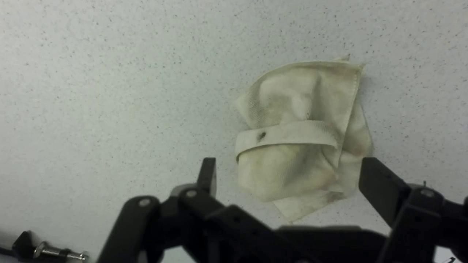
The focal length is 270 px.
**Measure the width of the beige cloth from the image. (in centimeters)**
About 16.1 cm.

